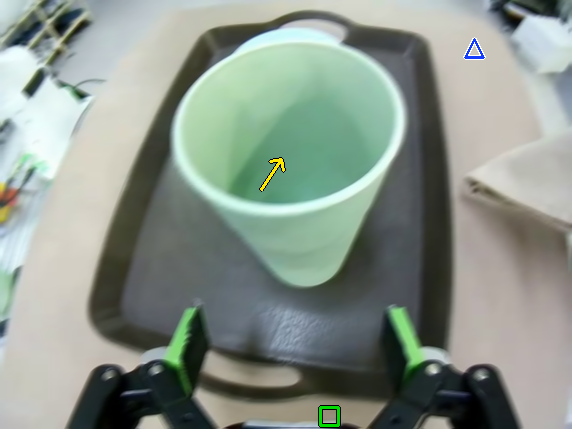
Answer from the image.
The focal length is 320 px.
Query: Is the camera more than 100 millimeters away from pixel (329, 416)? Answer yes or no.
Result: yes
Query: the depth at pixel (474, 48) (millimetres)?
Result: approximately 345 millimeters
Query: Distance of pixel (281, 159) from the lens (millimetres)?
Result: approximately 199 millimeters
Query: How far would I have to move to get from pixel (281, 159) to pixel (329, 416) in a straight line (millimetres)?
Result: approximately 183 millimeters
